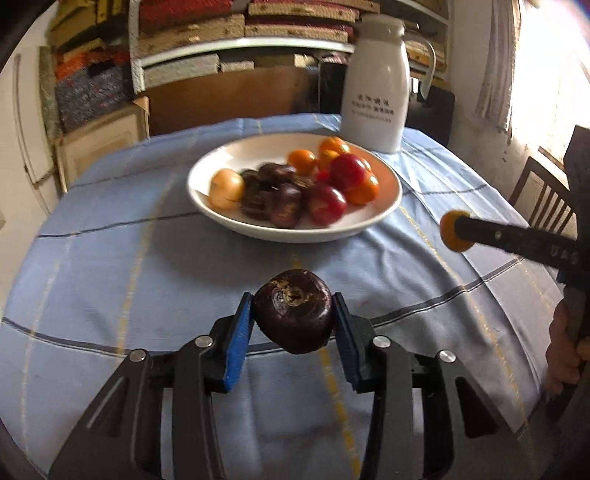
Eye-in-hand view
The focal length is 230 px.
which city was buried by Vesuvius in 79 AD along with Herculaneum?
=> Pompeii was buried in that eruption.
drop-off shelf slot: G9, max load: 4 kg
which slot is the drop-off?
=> The drop-off slot is G9.
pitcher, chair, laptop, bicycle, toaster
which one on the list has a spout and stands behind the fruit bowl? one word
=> Pitcher
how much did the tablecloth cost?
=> I can't tell the price from a photo.
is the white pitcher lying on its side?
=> No, it's standing upright.
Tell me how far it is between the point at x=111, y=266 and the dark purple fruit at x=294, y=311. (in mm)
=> 212 mm
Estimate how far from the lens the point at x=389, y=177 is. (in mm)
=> 263 mm
